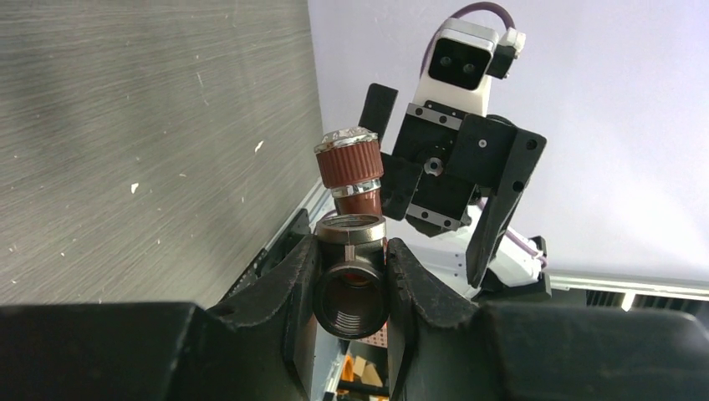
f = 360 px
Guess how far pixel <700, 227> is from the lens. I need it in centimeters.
74.4 cm
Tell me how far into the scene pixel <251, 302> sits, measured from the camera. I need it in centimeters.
7.9 cm
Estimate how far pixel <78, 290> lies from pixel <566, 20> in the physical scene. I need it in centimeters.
79.0 cm
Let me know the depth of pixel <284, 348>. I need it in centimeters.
7.6 cm
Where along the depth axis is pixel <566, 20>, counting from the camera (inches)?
24.7 in
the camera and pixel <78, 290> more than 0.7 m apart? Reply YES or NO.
NO
